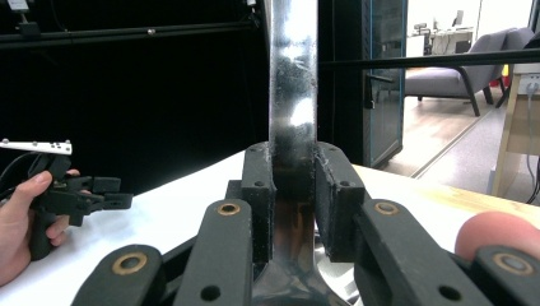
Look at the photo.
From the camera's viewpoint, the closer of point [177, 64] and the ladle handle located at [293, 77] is the ladle handle located at [293, 77].
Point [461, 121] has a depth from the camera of 2946mm.
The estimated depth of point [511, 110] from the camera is 1228mm.
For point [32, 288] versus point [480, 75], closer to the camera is point [32, 288].
